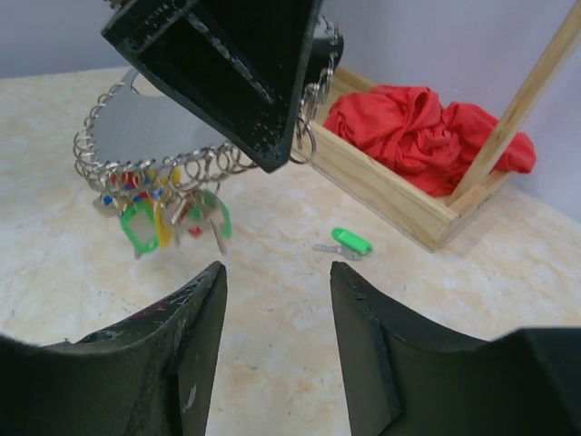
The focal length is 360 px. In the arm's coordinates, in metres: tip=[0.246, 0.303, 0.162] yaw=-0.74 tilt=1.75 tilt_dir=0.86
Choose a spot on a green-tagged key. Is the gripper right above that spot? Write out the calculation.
Green-tagged key: pixel (343, 236)
Where the gripper would land: (238, 415)
Error right in the picture ≈ 0.095 m
Error up in the picture ≈ 0.188 m
Picture right, in the arm's axes = (cos(yaw), sin(yaw)) = (cos(-0.74), sin(-0.74)) = (0.738, -0.674)
Picture up, in the arm's axes = (-sin(yaw), cos(yaw)) = (0.674, 0.738)
Move = error right * picture right + error up * picture up = 0.095 * (0.738, -0.674) + 0.188 * (0.674, 0.738) = (0.197, 0.075) m
Goal = tip + move = (0.246, 0.303) + (0.197, 0.075) = (0.443, 0.378) m
Distance to move = sqrt(0.197^2 + 0.075^2) = 0.211 m
Lined up (within 0.02 m)? 0.211 >= 0.02, so no
